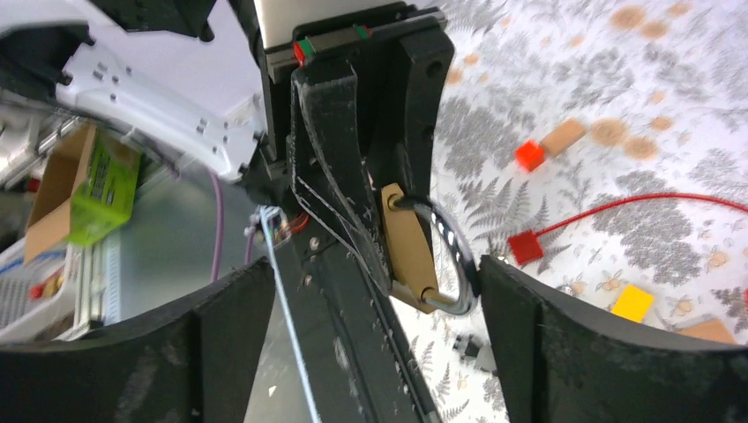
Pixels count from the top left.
How far into the scene is the wooden block at (570, 131), counting from the camera? approx. 0.469 m
How far is the yellow block at (634, 301) from me, looking through this camera? approx. 0.374 m
Sideways move to line up with the wooden block at (570, 131), please. right: 0.238 m
Side of the yellow block at (634, 301) with respect to the end effector: left or right? right
